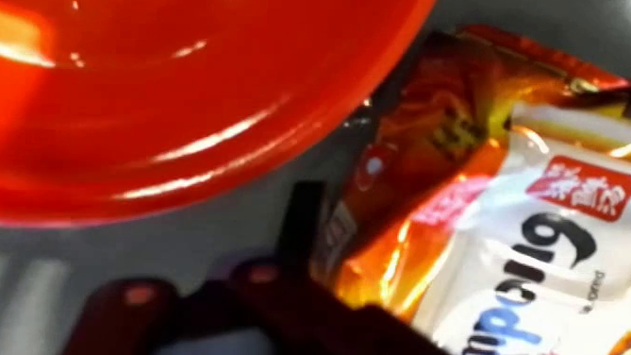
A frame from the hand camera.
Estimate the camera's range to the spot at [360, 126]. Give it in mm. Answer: The camera is 186 mm from the spot at [360, 126].
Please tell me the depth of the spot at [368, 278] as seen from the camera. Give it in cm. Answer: Its depth is about 16.0 cm.
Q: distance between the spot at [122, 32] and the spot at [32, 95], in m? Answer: Just about 0.024 m.
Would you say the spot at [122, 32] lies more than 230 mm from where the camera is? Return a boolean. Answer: False
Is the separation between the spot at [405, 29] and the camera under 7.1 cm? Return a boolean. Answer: False
